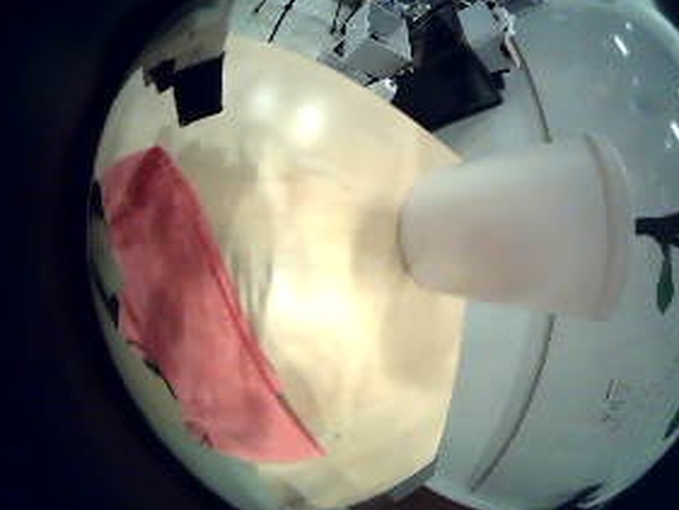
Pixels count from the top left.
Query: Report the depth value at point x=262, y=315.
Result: About 15.2 centimetres
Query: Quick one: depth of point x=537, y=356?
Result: About 35.5 centimetres
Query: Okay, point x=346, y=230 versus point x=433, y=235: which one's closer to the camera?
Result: Point x=433, y=235
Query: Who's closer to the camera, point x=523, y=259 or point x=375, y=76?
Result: Point x=523, y=259
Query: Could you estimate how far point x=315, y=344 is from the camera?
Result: About 17.1 centimetres
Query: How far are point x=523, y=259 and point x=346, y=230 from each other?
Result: About 15.1 centimetres
